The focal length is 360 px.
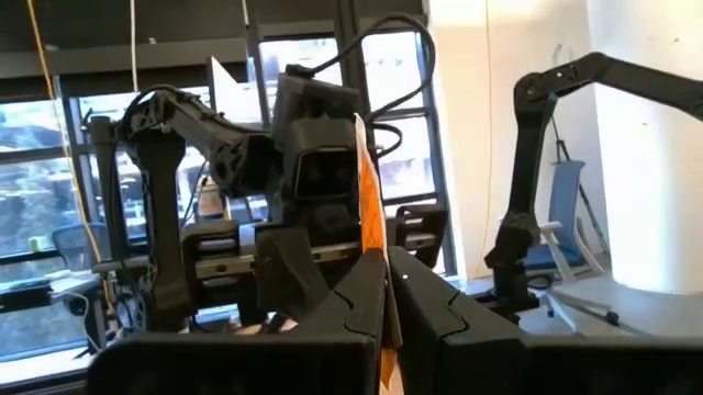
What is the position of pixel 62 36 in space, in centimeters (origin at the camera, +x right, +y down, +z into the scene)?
(-215.0, -121.6, 258.6)

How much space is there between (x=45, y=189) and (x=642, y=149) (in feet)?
14.840

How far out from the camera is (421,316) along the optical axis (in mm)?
70

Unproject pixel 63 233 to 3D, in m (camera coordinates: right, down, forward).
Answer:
(-2.191, 0.235, 2.642)

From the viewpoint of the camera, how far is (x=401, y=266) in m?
0.089

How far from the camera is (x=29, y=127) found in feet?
8.985

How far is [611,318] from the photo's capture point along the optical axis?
7.516ft

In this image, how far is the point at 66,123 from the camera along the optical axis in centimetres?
271.1

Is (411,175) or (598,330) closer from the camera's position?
(598,330)

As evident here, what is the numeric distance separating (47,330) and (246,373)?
385.0cm

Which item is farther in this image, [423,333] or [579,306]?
[579,306]

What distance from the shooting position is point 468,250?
2.901 metres

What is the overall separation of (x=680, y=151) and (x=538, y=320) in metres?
1.450

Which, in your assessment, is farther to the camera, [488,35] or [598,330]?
[488,35]

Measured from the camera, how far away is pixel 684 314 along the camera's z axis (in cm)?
225.1

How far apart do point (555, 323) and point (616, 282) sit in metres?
0.959

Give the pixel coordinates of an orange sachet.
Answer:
(370, 209)

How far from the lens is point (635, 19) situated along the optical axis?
202.6cm
